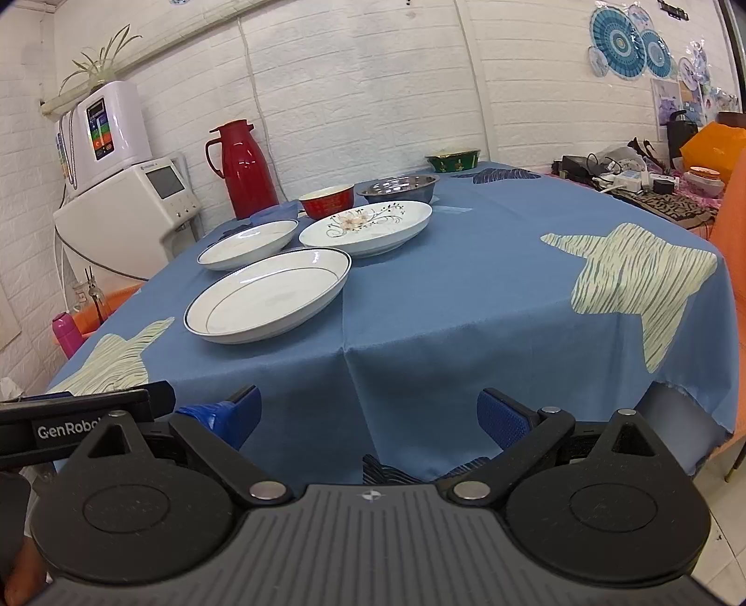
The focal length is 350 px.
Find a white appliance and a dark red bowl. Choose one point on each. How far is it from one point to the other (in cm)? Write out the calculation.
White appliance: at (128, 223), depth ≈ 79.1 cm
Dark red bowl: at (338, 198), depth ≈ 59.1 cm
Offset in the image plane ≈ 63.5 cm
Depth offset = 79.1 − 59.1 = 20.0 cm
Straight-line distance = √(offset in the image plane² + depth offset²) = √(63.5² + 20.0²) = 66.6 cm
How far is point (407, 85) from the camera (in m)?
0.906
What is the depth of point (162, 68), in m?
0.790
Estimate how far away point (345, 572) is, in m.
0.037
